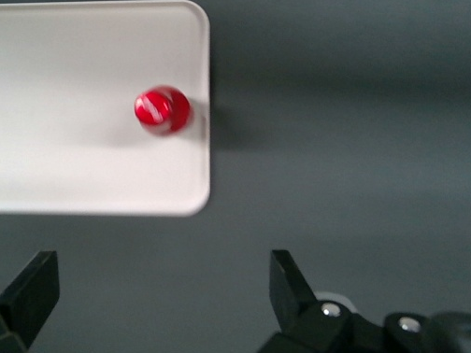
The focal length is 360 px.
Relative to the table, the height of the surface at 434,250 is 0.00 meters.
